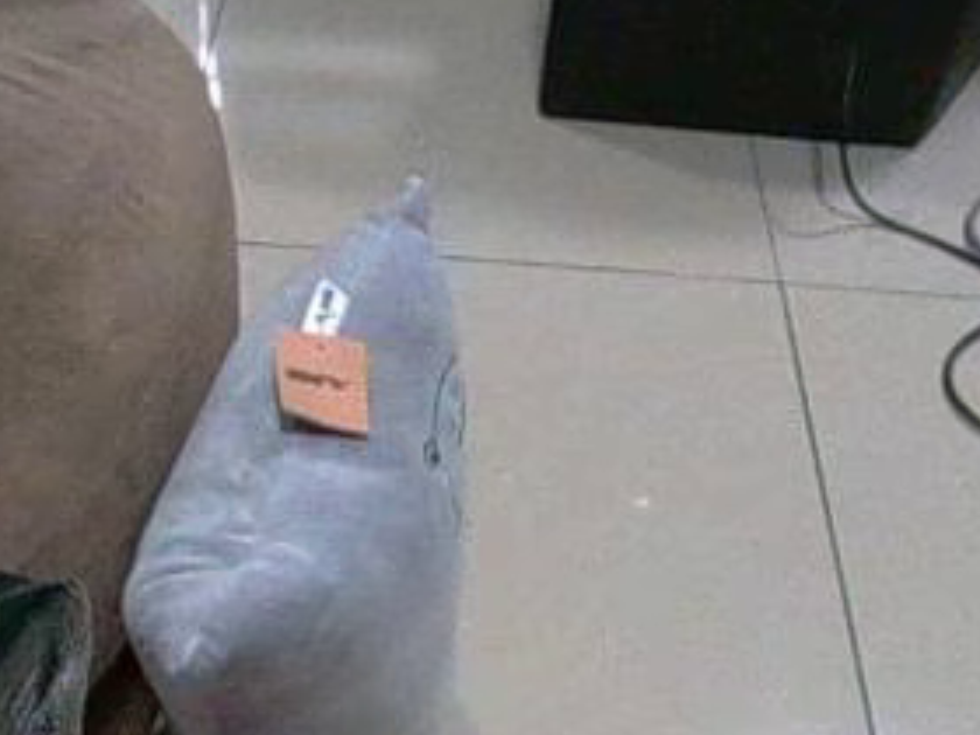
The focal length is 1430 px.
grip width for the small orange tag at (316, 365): 37 millimeters
